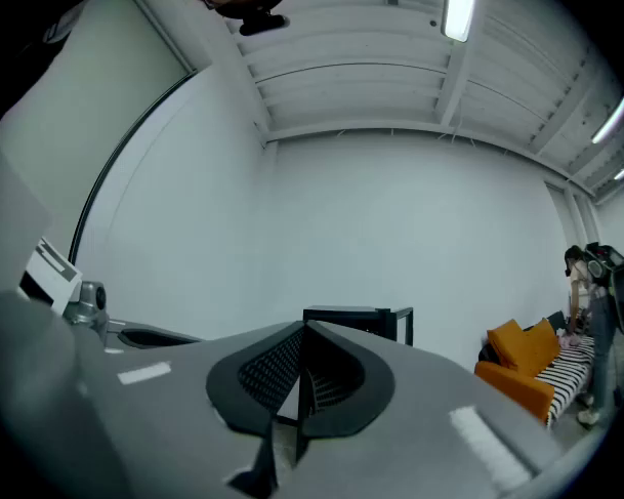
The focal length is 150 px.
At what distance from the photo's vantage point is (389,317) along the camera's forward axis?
1.896 ft

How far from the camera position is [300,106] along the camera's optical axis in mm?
1325

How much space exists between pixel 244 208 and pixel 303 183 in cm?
59.2

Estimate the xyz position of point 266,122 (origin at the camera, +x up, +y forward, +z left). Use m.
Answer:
(1.427, 1.408, 0.497)

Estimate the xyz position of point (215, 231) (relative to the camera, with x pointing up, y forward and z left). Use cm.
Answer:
(12.9, 96.0, 66.5)

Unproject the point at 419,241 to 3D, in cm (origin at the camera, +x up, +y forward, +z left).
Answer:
(6.4, 106.3, -83.3)

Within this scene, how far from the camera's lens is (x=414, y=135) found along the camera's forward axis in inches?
53.82

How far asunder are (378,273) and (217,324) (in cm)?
118.6

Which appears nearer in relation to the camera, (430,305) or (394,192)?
(430,305)

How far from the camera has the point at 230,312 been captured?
3.339 feet

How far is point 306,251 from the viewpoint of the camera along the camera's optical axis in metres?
1.20

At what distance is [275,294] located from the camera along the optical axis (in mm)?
1148

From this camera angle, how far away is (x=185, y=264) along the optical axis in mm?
731

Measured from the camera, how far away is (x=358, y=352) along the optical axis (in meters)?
0.06

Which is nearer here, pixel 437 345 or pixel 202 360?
pixel 202 360

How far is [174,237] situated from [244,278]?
2.121ft

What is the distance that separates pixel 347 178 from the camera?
1331 millimetres

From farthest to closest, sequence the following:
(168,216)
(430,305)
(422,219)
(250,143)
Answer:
(250,143) > (422,219) > (430,305) > (168,216)

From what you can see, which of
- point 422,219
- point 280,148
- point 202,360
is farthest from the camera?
point 280,148

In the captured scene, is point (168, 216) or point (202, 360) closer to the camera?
point (202, 360)

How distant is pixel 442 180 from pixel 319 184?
47.18 inches

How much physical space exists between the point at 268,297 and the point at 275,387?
1168 mm

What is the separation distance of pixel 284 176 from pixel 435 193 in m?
1.45
